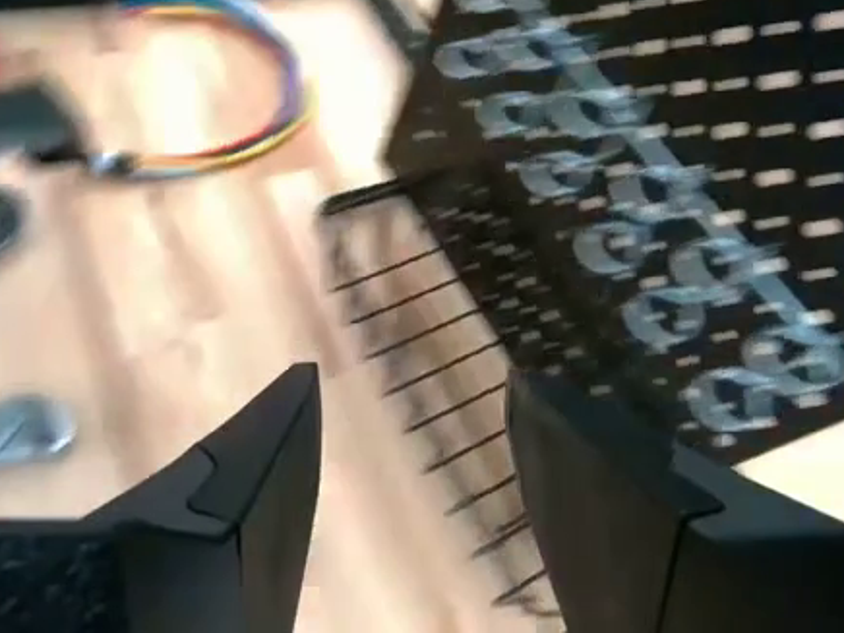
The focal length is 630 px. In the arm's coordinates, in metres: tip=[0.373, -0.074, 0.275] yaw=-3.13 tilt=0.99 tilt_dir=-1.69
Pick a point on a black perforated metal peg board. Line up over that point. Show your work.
Black perforated metal peg board: at (663, 82)
Going straight down, the gripper lands at: (274, 616)
Gap right in the picture ≈ 0.129 m
Gap up in the picture ≈ 0.178 m
Picture right, in the arm's axes = (cos(yaw), sin(yaw)) = (cos(-3.13), sin(-3.13)) = (-1.000, -0.012)
Picture up, in the arm's axes = (-sin(yaw), cos(yaw)) = (0.012, -1.000)
Move = gap right * picture right + gap up * picture up = 0.129 * (-1.000, -0.012) + 0.178 * (0.012, -1.000) = (-0.127, -0.180) m
Target = tip + move = (0.373, -0.074) + (-0.127, -0.180) = (0.246, -0.254) m
Length of the move = sqrt((-0.127)^2 + (-0.180)^2) = 0.220 m
Lined up already (within 0.02 m)? 0.220 >= 0.02, so no
